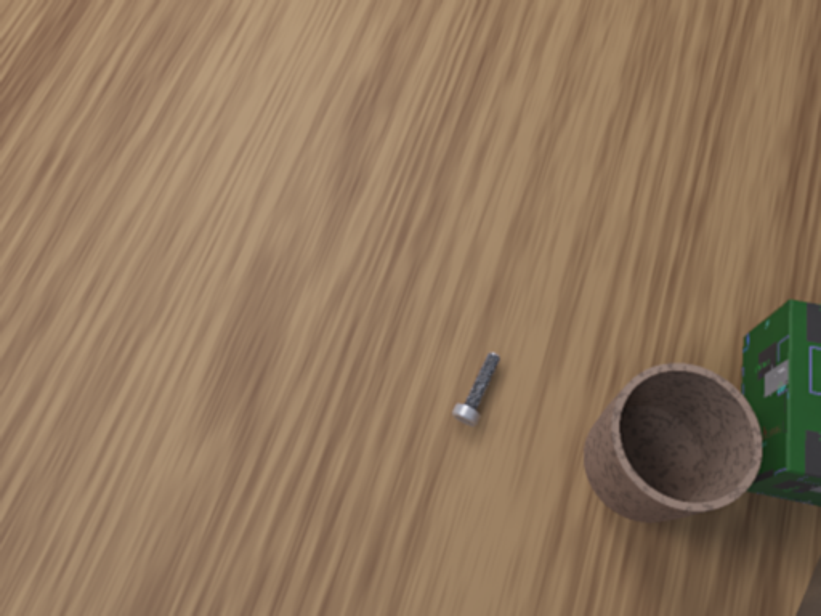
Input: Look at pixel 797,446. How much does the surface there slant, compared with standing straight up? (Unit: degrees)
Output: Roughly 88 degrees
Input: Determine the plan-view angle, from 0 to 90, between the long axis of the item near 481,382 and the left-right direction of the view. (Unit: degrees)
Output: Roughly 63 degrees
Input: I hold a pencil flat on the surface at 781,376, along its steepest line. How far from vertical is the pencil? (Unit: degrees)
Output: Roughly 2 degrees
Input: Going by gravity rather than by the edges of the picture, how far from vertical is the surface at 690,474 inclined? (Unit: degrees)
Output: Roughly 90 degrees
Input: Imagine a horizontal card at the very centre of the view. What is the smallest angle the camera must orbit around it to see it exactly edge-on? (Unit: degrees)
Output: Roughly 68 degrees
